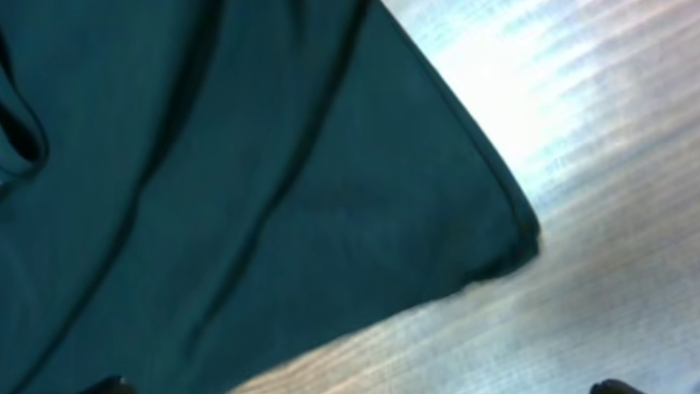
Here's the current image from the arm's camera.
Prompt: what is distance of the surface at (378, 320) to the camera
Response: Depth: 236 mm.

Prompt: Depth to the surface at (567, 213), please.
Response: Looks like 205 mm.

Prompt: Check whether the surface at (466, 86) lies at a greater depth than the surface at (102, 93).
Response: No.

Prompt: Depth reading at the surface at (177, 8)?
Response: 250 mm from the camera.

